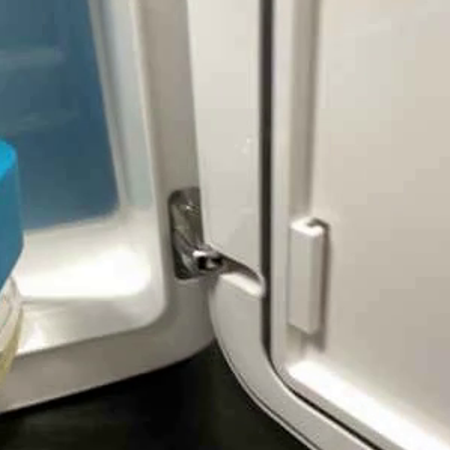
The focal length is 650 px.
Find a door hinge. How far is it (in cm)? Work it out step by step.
Location: (196, 259)
Edges: (181, 190), (202, 274)
Size in the image = √((202 - 181)² + (274 - 190)²) = 87 px
True size ≈ 2.8 cm
Distance = focal length × true size / size in the image = 650 × 2.8 / 87 = 20.9 cm
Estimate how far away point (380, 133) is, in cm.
14.5
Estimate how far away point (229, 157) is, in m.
0.18
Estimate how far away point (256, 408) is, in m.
0.23
